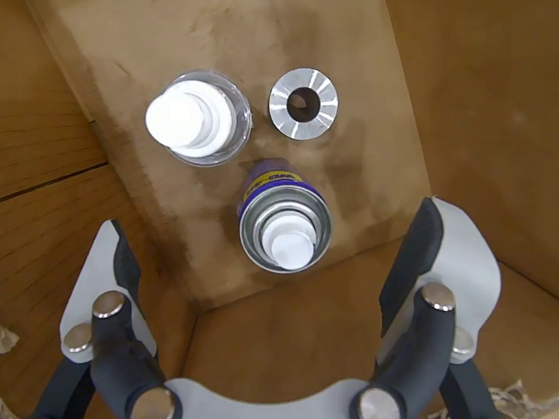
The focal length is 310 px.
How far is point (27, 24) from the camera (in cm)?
18.1
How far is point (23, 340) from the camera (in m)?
0.118
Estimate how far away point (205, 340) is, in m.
0.231
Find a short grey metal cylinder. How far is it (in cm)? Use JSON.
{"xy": [304, 86], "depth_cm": 17.4}
